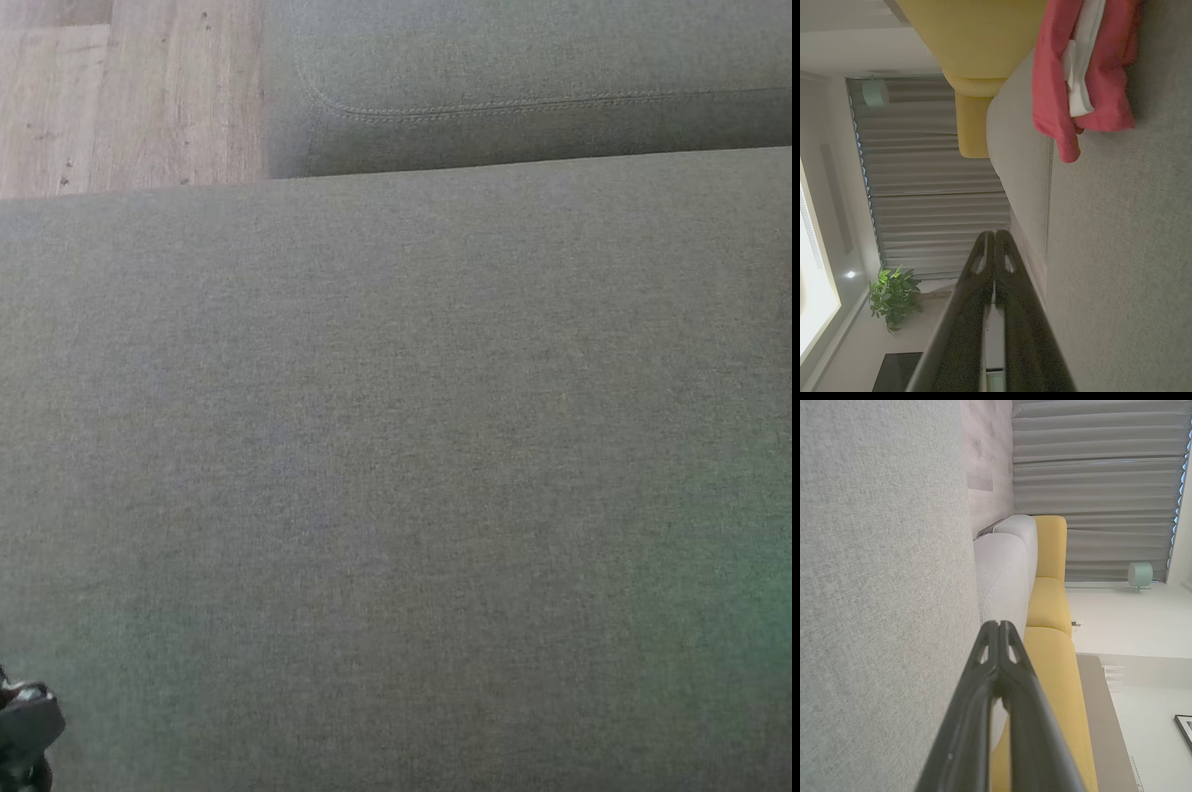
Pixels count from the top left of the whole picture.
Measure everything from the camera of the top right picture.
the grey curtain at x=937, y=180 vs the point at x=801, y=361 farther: grey curtain at x=937, y=180
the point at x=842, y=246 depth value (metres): 3.5
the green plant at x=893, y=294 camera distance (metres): 3.2
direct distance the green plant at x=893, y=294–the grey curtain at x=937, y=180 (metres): 1.6
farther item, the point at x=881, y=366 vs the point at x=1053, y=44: point at x=881, y=366
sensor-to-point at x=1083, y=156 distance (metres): 0.3
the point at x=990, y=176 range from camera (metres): 3.8
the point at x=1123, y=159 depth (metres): 0.2
